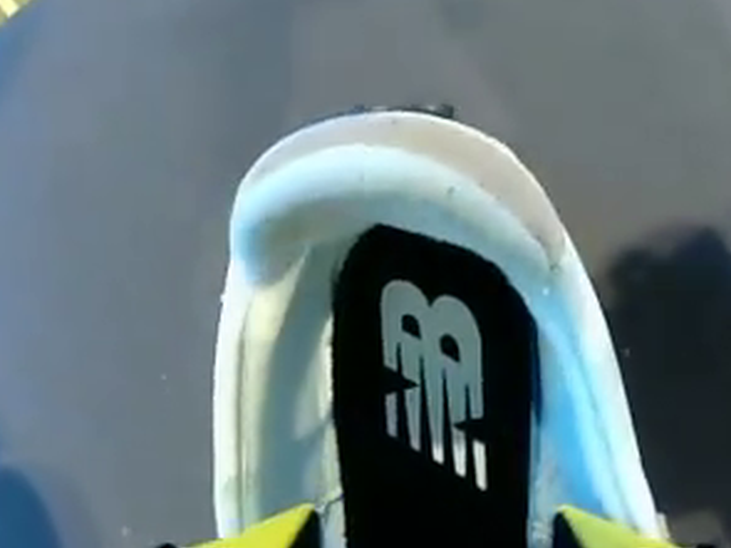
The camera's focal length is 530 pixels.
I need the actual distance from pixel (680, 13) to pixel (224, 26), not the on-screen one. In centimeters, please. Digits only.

20.3

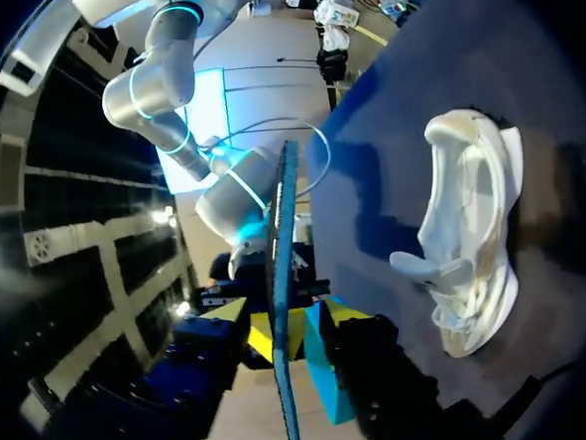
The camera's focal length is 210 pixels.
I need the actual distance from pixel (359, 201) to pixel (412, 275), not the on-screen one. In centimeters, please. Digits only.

41.9

